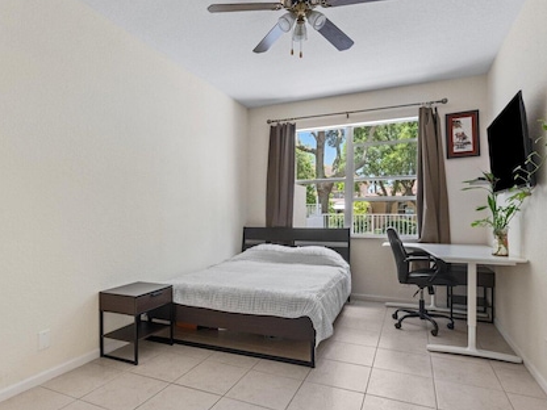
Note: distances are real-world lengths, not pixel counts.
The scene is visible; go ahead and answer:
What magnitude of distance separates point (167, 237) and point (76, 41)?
6.32 ft

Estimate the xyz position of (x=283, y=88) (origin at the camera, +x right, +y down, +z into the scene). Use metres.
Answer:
(0.11, -1.52, 4.49)

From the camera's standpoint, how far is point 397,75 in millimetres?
4132

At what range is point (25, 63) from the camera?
2.16 m

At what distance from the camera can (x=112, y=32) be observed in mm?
2825

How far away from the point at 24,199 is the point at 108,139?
2.84ft

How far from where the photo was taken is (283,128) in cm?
506

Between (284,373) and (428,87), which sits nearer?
(284,373)

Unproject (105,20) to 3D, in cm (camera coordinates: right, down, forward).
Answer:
(-140, -153, 275)

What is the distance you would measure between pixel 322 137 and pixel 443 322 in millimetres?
2857

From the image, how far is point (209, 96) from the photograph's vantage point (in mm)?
4312

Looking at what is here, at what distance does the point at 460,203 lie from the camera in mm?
4278

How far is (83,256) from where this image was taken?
255 centimetres

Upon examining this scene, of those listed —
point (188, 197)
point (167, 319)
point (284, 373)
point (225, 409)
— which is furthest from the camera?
point (188, 197)

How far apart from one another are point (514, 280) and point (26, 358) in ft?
12.3

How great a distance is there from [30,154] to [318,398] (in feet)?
8.03

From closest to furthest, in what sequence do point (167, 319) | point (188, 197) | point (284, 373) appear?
1. point (284, 373)
2. point (167, 319)
3. point (188, 197)

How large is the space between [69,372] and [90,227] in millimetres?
1059

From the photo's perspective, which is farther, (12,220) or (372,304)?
(372,304)

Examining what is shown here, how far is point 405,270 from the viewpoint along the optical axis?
3439 mm

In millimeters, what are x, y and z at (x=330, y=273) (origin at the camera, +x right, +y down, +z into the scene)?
(576, 715, 3590)

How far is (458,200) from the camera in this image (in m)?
4.29

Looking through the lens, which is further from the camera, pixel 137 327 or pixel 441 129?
pixel 441 129
